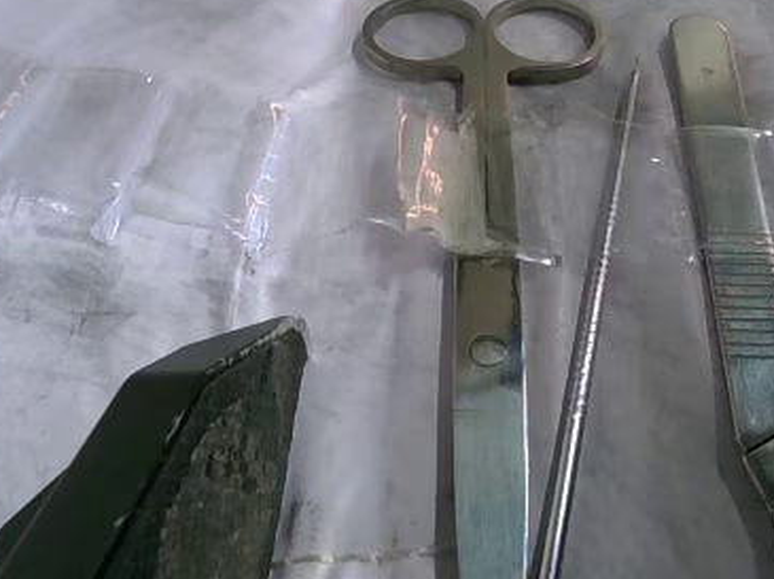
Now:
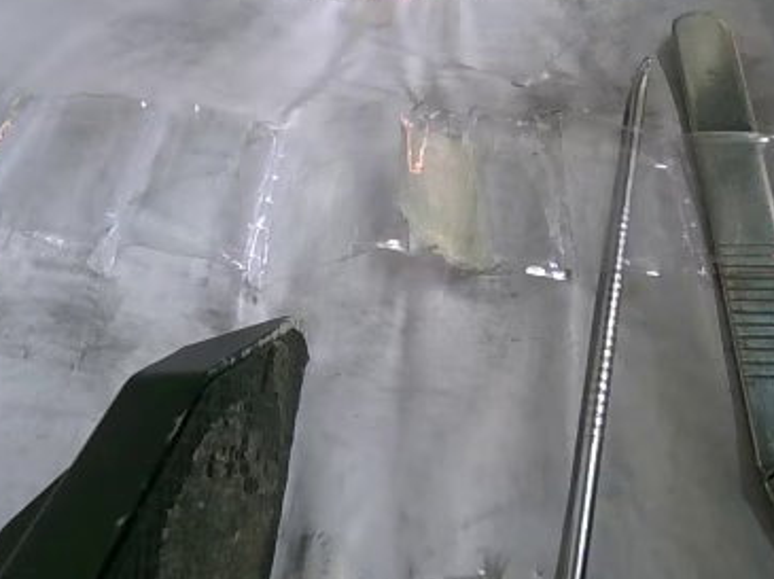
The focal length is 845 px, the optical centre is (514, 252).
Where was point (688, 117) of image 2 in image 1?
[682, 112]
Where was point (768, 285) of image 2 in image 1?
[754, 271]
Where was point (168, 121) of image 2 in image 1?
[174, 98]
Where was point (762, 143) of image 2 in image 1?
[754, 138]
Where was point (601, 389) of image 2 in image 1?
[585, 369]
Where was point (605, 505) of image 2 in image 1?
[586, 479]
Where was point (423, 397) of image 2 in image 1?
[413, 371]
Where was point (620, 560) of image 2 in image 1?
[599, 532]
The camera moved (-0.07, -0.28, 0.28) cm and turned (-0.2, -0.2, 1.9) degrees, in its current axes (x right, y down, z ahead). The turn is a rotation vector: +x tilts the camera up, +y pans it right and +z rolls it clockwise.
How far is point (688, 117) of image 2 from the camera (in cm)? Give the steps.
Match in image 1: (682, 112)
Lens distortion: small
Without the rotation = (682, 112) rotated by (0.2, 0.2, -1.9) degrees = (680, 103)
Shift in y = 103 − 117 = -14 px
Pixels from centre = 103 − 252 = -149 px
Depth = (focal length × move down − pixels from centre × move ahead) ÷ shift = (845 × (-0.28) − (-149) × 0.28) ÷ (-14) = (-236.6 − (-41.72)) ÷ (-14) = -194.88 ÷ (-14) = 13.9 cm
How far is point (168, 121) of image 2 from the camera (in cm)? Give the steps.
Match in image 1: (174, 98)
Lens distortion: small
Without the rotation = (174, 98) rotated by (0.2, 0.2, -1.9) degrees = (172, 106)
Shift in y = 106 − 121 = -15 px
Pixels from centre = 106 − 252 = -146 px
Depth = (focal length × move down − pixels from centre × move ahead) ÷ shift = (845 × (-0.28) − (-146) × 0.28) ÷ (-15) = (-236.6 − (-40.88)) ÷ (-15) = -195.72 ÷ (-15) = 13.0 cm
